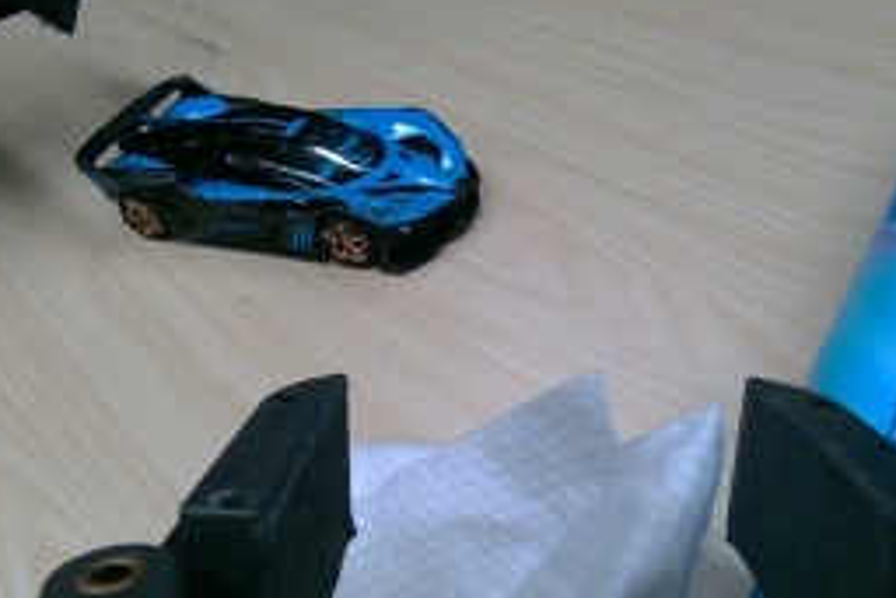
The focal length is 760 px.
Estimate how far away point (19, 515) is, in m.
0.213
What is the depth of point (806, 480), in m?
0.082
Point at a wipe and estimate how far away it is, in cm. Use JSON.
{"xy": [551, 480], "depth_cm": 16.7}
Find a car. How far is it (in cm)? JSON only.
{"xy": [288, 169], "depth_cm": 26.8}
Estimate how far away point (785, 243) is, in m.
0.243
